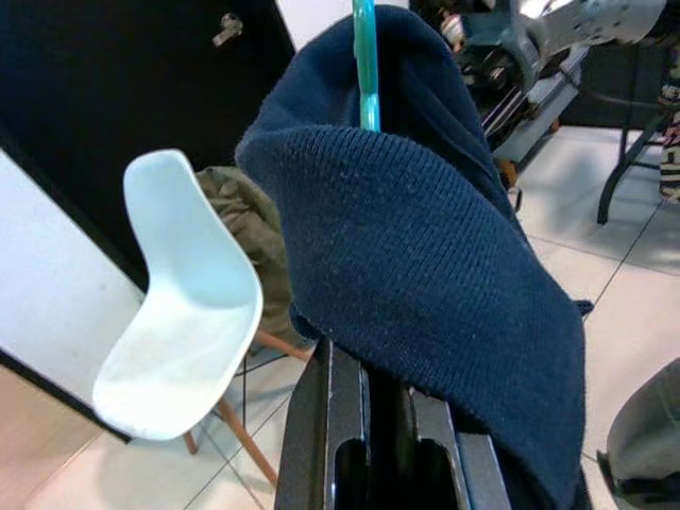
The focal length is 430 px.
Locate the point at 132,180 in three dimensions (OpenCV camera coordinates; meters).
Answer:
(-0.476, -0.168, 0.973)

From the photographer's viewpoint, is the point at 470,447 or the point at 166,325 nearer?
the point at 470,447

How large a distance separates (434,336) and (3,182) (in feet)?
3.81

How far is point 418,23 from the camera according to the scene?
0.343ft

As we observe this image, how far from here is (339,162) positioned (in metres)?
0.08

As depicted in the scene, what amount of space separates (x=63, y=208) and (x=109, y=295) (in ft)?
0.81

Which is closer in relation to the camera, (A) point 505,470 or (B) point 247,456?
(A) point 505,470

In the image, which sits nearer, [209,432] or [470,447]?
[470,447]

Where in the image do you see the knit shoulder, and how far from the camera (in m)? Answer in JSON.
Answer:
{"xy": [425, 244], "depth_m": 0.073}

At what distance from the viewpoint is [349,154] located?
0.08 m

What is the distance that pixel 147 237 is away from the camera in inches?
40.43

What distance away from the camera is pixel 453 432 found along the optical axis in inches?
2.50

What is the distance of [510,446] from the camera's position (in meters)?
0.07

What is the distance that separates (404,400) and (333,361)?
0.01 meters

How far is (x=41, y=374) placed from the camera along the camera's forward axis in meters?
1.06

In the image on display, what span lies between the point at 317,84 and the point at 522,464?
9.8 cm

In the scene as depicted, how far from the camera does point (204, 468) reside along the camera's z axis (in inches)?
44.37

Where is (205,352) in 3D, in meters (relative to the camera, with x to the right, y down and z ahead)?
(-0.300, 0.216, 0.945)
